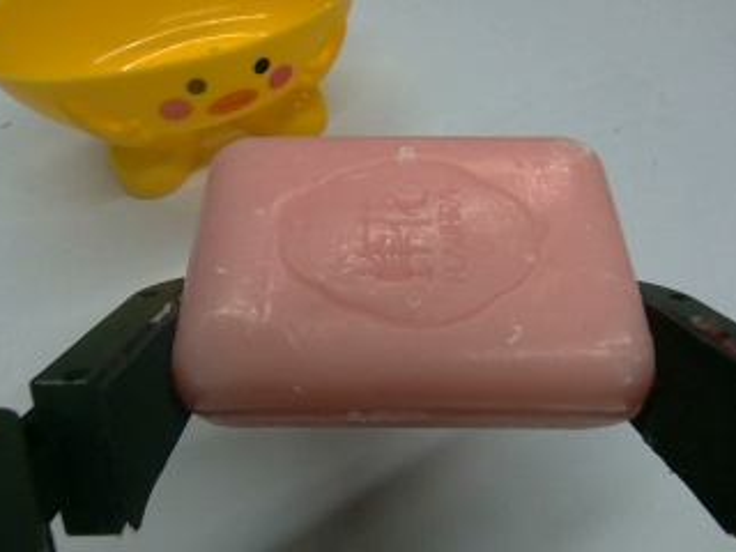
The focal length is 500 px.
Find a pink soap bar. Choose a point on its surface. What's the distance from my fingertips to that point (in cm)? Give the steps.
Where the fingertips would meet: at (399, 309), depth ≈ 11.4 cm
Pink soap bar: at (412, 295), depth ≈ 7.7 cm
Forward = object depth − fingertip depth = 7.7 − 11.4 = -3.7 cm
Right of the fingertips ≈ -0.1 cm
Down from the fingertips ≈ -0.5 cm
Total distance = √(forward² + right² + down²) = √((-3.7)² + (-0.1)² + (-0.5)²) = 3.7 cm
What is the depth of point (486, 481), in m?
0.137
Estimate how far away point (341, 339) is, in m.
0.074
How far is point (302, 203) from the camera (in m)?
0.085
